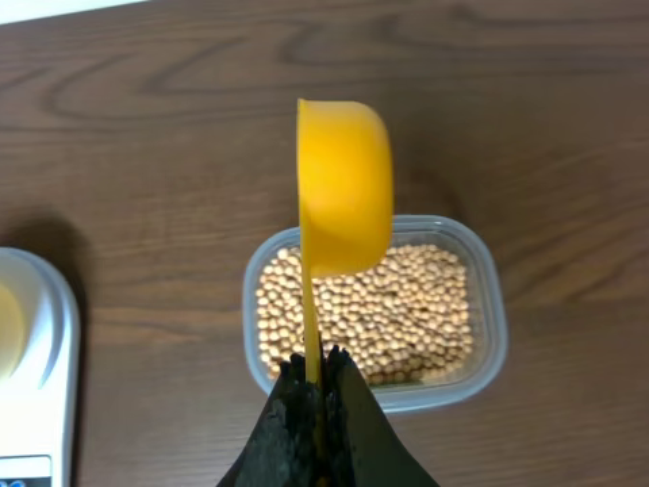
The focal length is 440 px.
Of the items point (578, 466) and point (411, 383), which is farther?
point (578, 466)

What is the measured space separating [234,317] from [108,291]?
112 mm

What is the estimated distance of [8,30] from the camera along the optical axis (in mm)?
446

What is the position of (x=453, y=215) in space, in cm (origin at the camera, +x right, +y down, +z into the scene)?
(10.6, -2.3, 36.4)

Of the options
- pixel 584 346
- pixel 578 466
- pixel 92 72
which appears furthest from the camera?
pixel 92 72

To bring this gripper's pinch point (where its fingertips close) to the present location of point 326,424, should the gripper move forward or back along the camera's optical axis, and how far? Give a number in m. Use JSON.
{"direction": "back", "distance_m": 0.021}

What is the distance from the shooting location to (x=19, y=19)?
0.446m

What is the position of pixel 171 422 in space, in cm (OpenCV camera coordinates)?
(-11.8, 13.8, 33.3)

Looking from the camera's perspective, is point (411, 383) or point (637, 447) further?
point (637, 447)

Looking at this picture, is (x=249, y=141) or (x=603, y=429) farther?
(x=249, y=141)

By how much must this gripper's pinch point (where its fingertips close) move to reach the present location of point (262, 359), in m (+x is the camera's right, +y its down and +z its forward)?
(-0.034, 0.037, 0.176)

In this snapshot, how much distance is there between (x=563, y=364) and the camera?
0.329m

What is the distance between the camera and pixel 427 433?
321mm

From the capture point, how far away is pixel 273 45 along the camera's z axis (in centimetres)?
42.2

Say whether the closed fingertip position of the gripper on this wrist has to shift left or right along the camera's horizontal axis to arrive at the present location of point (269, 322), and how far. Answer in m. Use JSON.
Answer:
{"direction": "left", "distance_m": 0.031}

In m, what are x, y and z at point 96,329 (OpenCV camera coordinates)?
(-0.189, 0.071, 0.355)

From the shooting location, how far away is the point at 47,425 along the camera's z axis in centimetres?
31.6

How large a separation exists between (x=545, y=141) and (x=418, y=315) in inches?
7.90

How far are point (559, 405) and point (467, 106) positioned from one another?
252 millimetres

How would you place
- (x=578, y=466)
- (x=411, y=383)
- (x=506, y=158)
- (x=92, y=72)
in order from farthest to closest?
(x=92, y=72)
(x=506, y=158)
(x=578, y=466)
(x=411, y=383)

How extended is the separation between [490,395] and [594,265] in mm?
131

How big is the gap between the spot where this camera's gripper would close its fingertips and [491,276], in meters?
0.214

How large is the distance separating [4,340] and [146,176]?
173 millimetres

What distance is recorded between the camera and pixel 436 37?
415 millimetres

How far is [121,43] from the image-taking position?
43.3 centimetres

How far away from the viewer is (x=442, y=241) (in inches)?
11.77

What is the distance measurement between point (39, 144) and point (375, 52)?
332 millimetres
